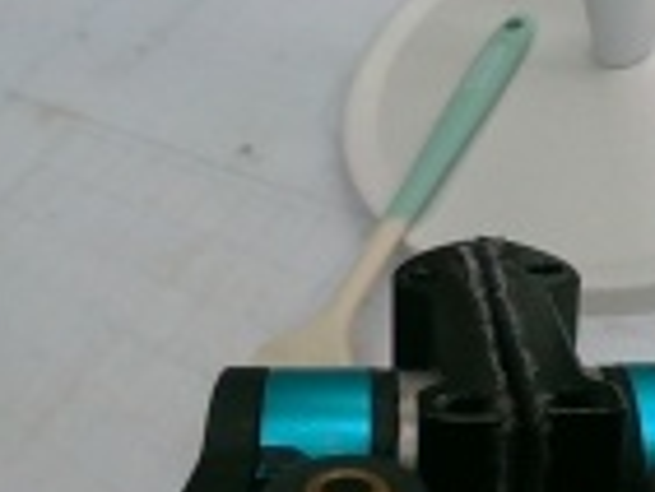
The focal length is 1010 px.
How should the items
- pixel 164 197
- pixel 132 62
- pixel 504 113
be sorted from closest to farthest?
pixel 504 113 → pixel 164 197 → pixel 132 62

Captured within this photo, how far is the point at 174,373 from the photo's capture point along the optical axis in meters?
0.341

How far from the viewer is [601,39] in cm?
33.9

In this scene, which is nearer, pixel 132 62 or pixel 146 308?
pixel 146 308

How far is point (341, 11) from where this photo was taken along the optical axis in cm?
44.9

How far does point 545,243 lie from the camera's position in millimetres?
304

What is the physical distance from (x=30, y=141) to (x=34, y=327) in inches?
4.84

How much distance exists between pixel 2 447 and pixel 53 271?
8.1cm

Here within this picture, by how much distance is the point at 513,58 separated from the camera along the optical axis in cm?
36.2

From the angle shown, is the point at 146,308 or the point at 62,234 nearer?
the point at 146,308

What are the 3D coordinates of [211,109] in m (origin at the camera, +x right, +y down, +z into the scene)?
(-0.049, -0.058, 0.437)

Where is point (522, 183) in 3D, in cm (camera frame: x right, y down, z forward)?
(6.3, -2.0, 32.5)

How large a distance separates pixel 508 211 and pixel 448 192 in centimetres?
2.4

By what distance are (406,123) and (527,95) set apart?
1.75 inches

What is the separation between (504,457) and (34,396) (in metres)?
0.309

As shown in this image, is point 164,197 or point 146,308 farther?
point 164,197

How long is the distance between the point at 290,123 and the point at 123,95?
0.102m

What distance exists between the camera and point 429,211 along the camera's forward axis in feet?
1.089

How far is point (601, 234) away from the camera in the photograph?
11.73 inches

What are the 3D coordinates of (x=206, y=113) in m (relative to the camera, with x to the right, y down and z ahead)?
(-0.051, -0.056, 0.435)

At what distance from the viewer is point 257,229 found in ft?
1.226

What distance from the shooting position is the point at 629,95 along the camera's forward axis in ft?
1.095

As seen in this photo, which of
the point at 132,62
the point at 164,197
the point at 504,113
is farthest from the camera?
the point at 132,62
